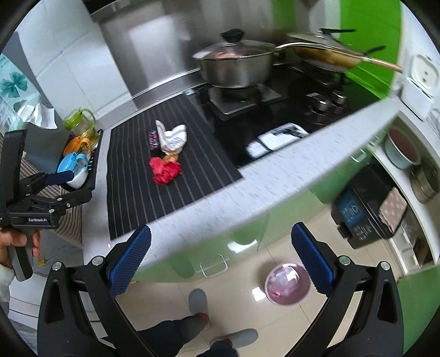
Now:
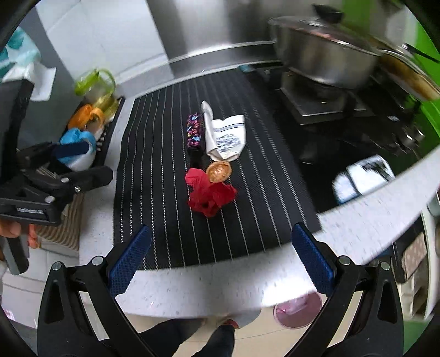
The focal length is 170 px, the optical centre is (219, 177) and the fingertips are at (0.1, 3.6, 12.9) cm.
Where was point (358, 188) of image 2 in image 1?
[269, 147]
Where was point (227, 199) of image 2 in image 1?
[177, 172]
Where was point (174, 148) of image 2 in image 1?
[142, 153]
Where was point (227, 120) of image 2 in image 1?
[174, 129]
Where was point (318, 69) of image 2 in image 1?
[230, 79]
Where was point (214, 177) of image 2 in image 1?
[168, 162]
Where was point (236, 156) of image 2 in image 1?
[181, 148]
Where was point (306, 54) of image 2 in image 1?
[219, 72]
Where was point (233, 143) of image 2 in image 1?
[178, 142]
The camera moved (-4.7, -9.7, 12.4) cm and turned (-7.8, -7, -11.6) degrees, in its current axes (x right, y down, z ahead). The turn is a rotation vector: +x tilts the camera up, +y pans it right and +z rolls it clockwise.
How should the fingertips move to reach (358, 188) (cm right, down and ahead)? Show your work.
Same point in image 1: (269, 147)
Lens distortion: too large to triangulate
Depth by eye: about 18.8 cm
Right of the camera: about 20.5 cm
Down from the camera: about 1.6 cm
Offset = (right, down, depth) - fingertips = (20.5, 1.6, 18.8) - (0.1, 3.6, 12.9) = (20.4, -2.0, 5.9) cm
Would the fingertips close on that exact spot? no
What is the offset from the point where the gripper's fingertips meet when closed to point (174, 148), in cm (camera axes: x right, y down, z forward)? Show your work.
Same point in image 1: (142, 153)
Lens distortion: too large to triangulate
Depth by eye: about 28.4 cm
Right of the camera: about -7.9 cm
Down from the camera: about -5.1 cm
Offset = (right, down, depth) - fingertips = (-7.9, -5.1, 28.4) - (0.1, 3.6, 12.9) = (-8.0, -8.7, 15.5) cm
Would the fingertips close on that exact spot? no
